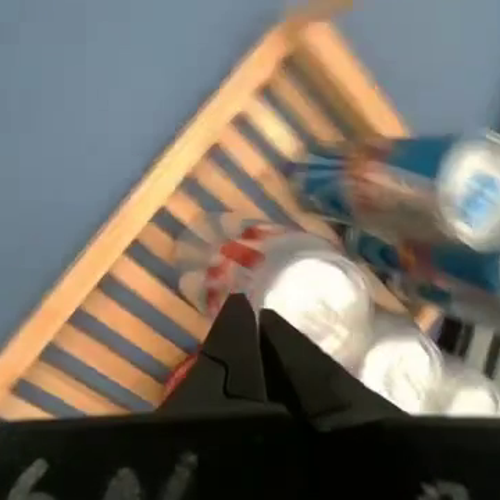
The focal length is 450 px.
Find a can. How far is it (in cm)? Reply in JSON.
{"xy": [434, 189], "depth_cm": 19.6}
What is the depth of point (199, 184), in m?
0.303
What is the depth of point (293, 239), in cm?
20.0
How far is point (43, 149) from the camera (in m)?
0.268
